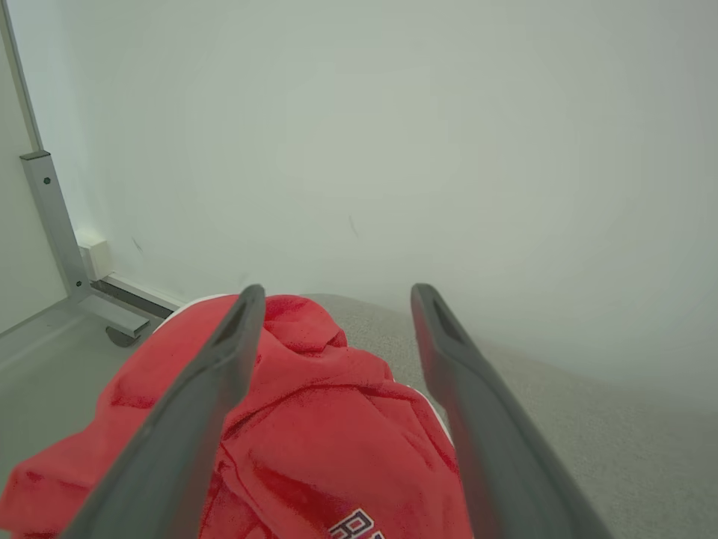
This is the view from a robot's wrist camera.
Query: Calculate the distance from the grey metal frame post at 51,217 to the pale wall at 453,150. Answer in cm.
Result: 71.1
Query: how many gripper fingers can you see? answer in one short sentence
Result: there are two gripper fingers in view.
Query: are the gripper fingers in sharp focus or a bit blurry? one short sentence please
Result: the gripper fingers look a bit blurry.
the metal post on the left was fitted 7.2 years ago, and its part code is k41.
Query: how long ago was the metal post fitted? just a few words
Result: 7.2 years ago
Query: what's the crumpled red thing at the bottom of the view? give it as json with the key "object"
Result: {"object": "red cloth or garment"}
